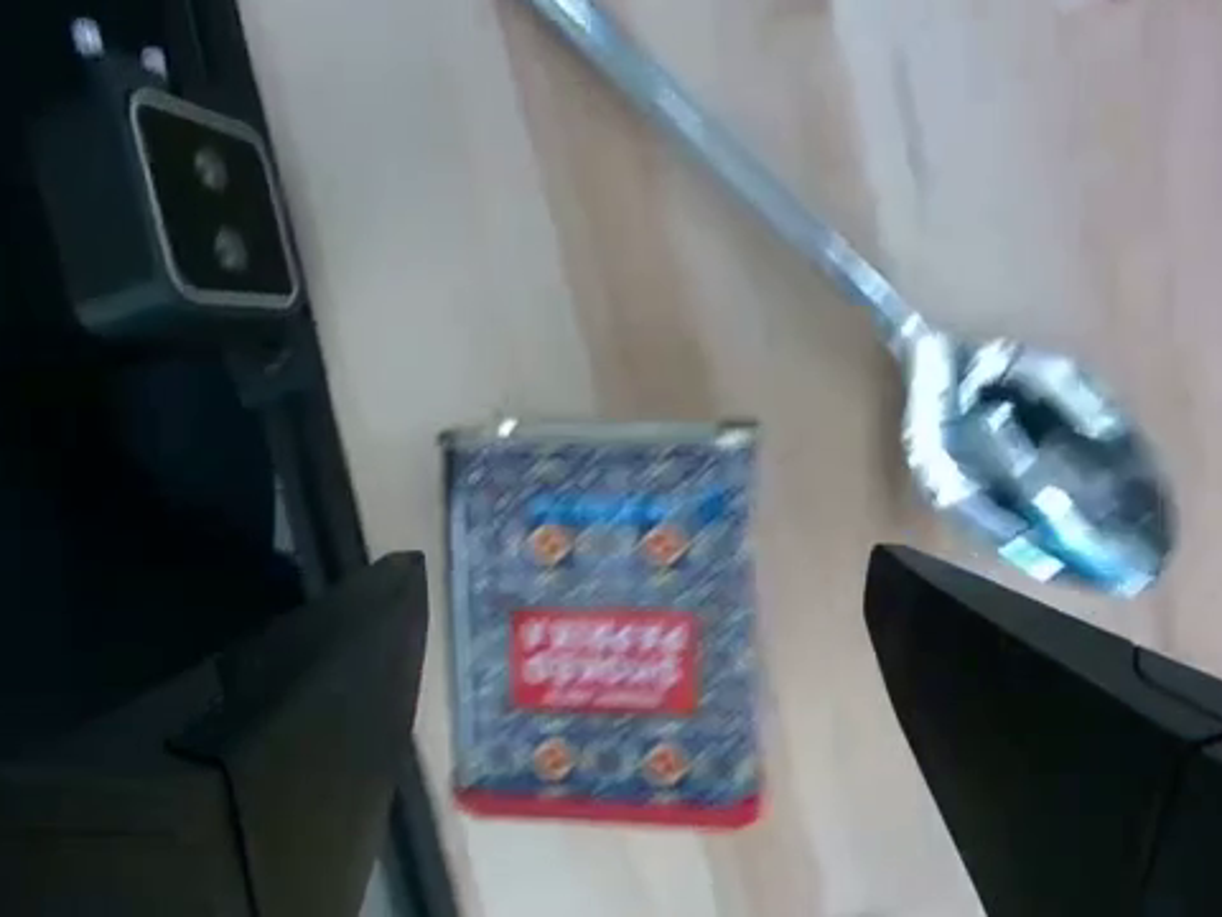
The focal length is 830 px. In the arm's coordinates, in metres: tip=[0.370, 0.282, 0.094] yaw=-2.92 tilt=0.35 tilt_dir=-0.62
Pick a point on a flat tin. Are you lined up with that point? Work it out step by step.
Flat tin: pixel (604, 625)
Where the gripper would land: (703, 524)
Error right in the picture ≈ -0.019 m
Error up in the picture ≈ -0.020 m
Picture right, in the arm's axes = (cos(yaw), sin(yaw)) = (cos(-2.92), sin(-2.92)) = (-0.976, -0.220)
Picture up, in the arm's axes = (-sin(yaw), cos(yaw)) = (0.220, -0.976)
Move = error right * picture right + error up * picture up = -0.019 * (-0.976, -0.220) + (-0.020) * (0.220, -0.976) = (0.014, 0.024) m
New position = tip + move = (0.370, 0.282) + (0.014, 0.024) = (0.384, 0.306) m
Length of the move = sqrt(0.014^2 + 0.024^2) = 0.028 m
Lined up (within 0.02 m)? 0.028 >= 0.02, so no
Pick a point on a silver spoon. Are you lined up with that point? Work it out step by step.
Silver spoon: pixel (1027, 485)
Where the gripper would land: (703, 524)
Error right in the picture ≈ 0.064 m
Error up in the picture ≈ 0.006 m
Picture right, in the arm's axes = (cos(yaw), sin(yaw)) = (cos(-2.92), sin(-2.92)) = (-0.976, -0.220)
Picture up, in the arm's axes = (-sin(yaw), cos(yaw)) = (0.220, -0.976)
Move = error right * picture right + error up * picture up = 0.064 * (-0.976, -0.220) + 0.006 * (0.220, -0.976) = (-0.061, -0.020) m
New position = tip + move = (0.370, 0.282) + (-0.061, -0.020) = (0.309, 0.262) m
Length of the move = sqrt((-0.061)^2 + (-0.020)^2) = 0.064 m
Lined up (within 0.02 m)? 0.064 >= 0.02, so no
